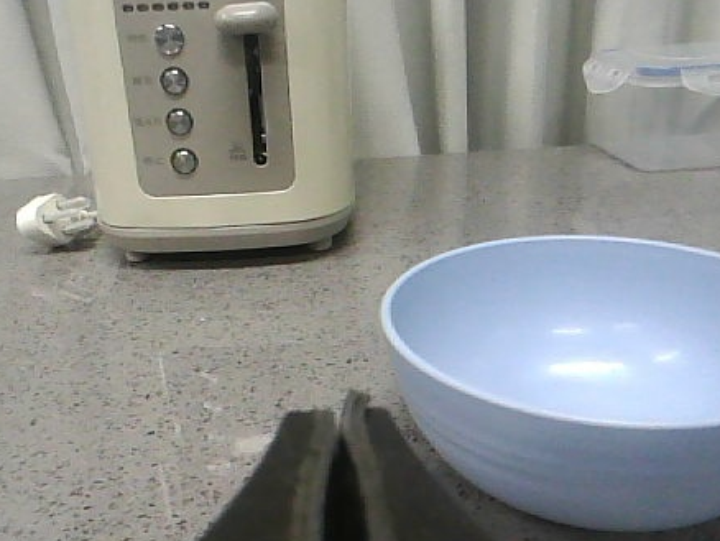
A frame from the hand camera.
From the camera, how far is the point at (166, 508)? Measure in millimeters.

about 253 mm

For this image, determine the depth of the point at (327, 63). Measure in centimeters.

about 42.1 cm

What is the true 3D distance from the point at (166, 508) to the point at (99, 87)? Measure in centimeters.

about 24.3 cm

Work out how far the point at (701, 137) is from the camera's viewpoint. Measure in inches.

about 23.3 in

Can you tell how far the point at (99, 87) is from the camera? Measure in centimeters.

about 41.3 cm

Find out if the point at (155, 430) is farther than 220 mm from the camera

yes

